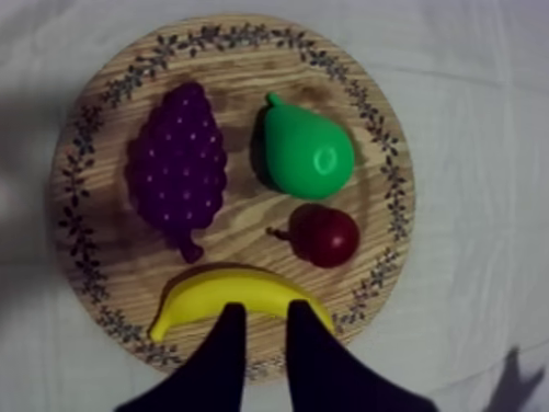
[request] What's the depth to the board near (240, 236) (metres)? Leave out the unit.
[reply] 0.366
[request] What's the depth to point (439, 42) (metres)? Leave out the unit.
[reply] 0.434
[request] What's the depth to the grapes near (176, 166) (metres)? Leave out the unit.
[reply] 0.306
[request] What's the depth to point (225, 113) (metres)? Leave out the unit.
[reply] 0.361
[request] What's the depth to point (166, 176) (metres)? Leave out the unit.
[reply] 0.305
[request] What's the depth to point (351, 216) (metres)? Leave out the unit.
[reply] 0.390
